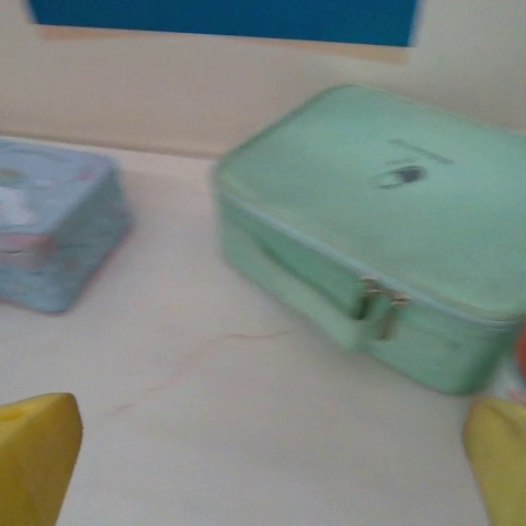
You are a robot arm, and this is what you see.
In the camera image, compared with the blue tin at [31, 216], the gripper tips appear lower.
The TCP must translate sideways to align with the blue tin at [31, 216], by 18cm left.
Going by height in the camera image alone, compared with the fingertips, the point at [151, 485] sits lower.
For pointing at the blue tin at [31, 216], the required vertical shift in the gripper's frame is down.
